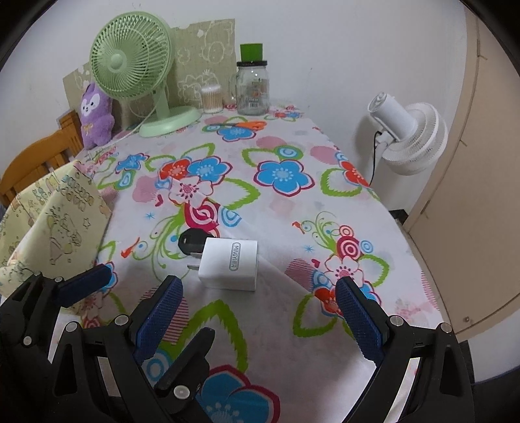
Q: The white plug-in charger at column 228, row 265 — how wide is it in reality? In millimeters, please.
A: 46 mm
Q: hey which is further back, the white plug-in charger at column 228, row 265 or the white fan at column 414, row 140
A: the white fan
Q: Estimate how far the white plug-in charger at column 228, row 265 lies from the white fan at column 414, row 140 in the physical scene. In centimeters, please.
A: 62.0 cm
